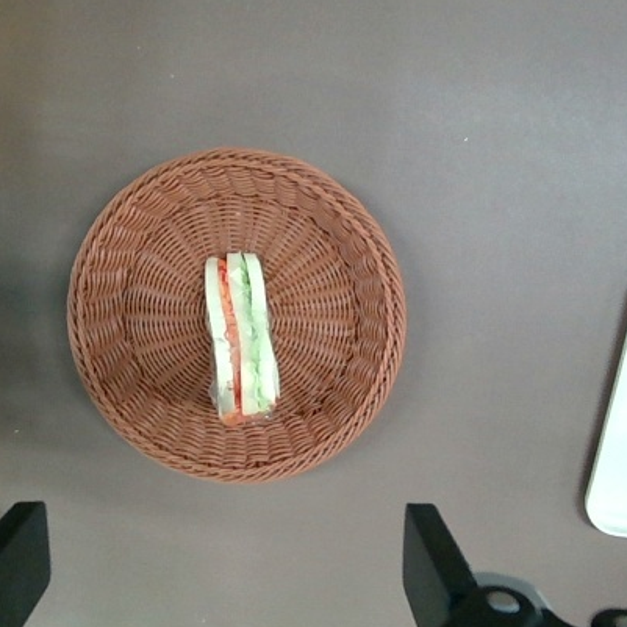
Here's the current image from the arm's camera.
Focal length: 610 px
| distance from fingertips to the round reddish-brown basket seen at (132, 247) (centimeters) | 42.5 |
| gap fingertips the sandwich (centimeters) | 33.0 |
